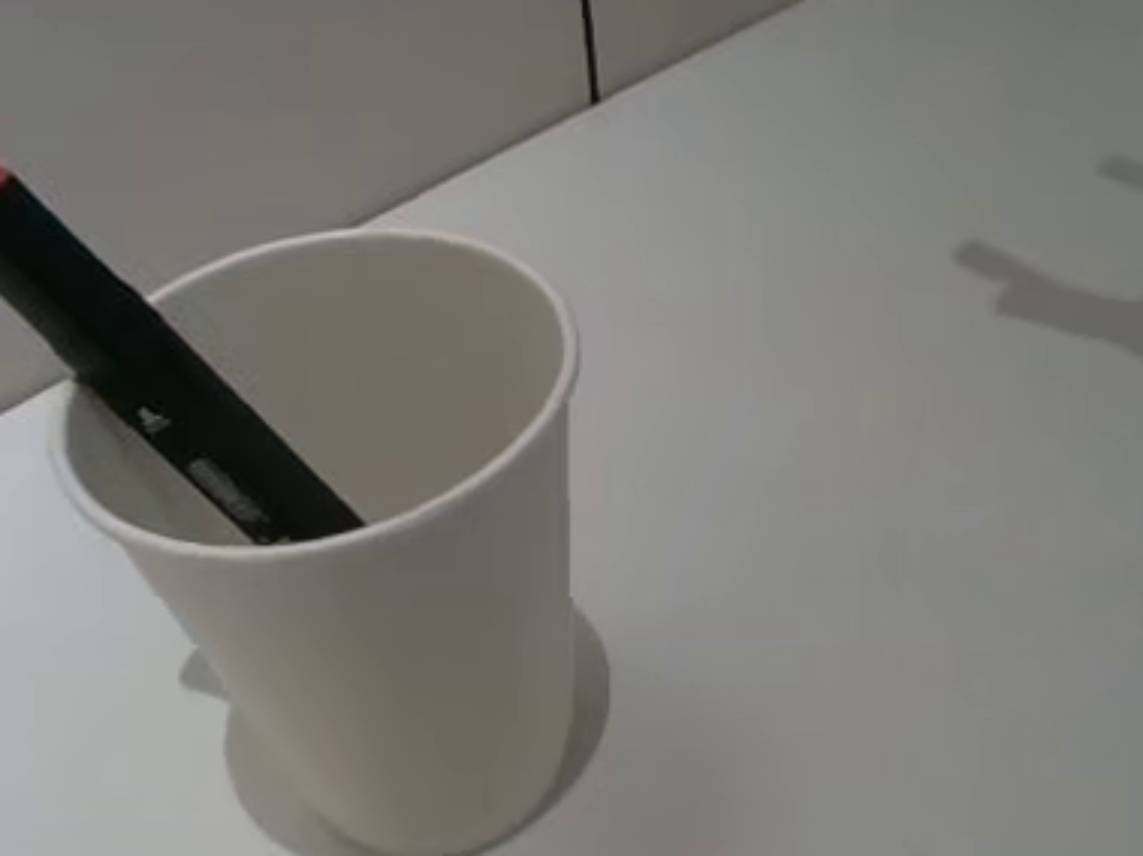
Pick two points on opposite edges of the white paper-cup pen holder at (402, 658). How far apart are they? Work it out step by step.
True size ≈ 12.2 cm
Opposite edges: (216, 263), (568, 745)
Apparent size = √((568 − 216)² + (745 − 263)²) = 597 px
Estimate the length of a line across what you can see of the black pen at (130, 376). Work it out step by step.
True size ≈ 1.8 cm
Opposite edges: (103, 404), (176, 331)
Apparent size = √((176 − 103)² + (404 − 331)²) = 103 px
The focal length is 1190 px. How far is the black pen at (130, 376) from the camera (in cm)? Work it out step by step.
Depth = focal length × true size / apparent size = 1190 × 1.8 / 103 = 20.8 cm
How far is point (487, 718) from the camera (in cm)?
22.6
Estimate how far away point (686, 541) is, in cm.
31.7
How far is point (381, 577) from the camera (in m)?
0.18
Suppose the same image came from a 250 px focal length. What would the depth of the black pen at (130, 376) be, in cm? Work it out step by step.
Depth = focal length × true size / apparent size = 250 × 1.8 / 103 = 4.4 cm
